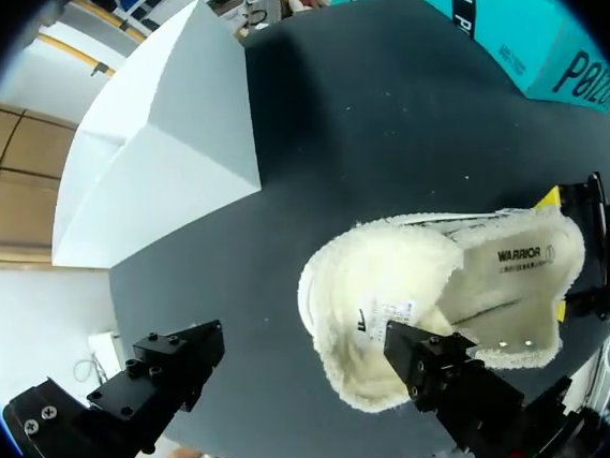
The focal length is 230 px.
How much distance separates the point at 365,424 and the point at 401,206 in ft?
0.710

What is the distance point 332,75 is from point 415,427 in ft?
1.315

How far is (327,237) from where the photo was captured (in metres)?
0.199

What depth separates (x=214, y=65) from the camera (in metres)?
0.190

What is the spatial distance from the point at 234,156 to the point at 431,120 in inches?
7.81

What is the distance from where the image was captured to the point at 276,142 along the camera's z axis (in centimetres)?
22.9

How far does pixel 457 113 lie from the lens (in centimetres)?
18.0

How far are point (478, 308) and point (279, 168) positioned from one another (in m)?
0.228

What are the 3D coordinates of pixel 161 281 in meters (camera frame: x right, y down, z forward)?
(-0.188, 0.065, 0.248)

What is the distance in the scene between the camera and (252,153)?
0.747 feet

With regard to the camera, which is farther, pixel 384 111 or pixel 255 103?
pixel 255 103

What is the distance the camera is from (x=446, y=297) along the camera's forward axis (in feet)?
0.502

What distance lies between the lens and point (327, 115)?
0.716 feet

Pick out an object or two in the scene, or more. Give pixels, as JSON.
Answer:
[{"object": "fleece tongue", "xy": [383, 293]}]

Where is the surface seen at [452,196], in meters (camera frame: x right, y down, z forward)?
(0.134, -0.032, 0.173)

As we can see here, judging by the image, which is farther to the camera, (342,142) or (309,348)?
(342,142)

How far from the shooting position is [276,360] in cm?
19.3

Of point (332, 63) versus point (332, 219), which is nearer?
point (332, 219)
